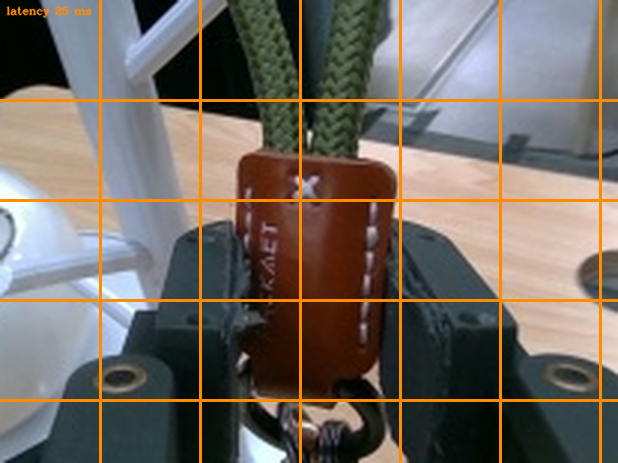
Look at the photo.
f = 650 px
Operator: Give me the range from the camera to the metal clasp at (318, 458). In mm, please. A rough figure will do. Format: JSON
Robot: {"value_mm": 94}
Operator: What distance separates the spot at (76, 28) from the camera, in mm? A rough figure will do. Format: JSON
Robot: {"value_mm": 143}
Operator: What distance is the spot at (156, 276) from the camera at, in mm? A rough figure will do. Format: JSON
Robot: {"value_mm": 187}
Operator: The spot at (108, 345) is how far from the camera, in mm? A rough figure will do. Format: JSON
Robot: {"value_mm": 321}
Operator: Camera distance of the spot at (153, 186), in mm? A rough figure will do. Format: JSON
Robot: {"value_mm": 168}
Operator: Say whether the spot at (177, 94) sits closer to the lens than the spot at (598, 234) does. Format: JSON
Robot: {"value": false}
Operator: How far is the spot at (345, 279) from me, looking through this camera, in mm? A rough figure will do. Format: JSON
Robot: {"value_mm": 91}
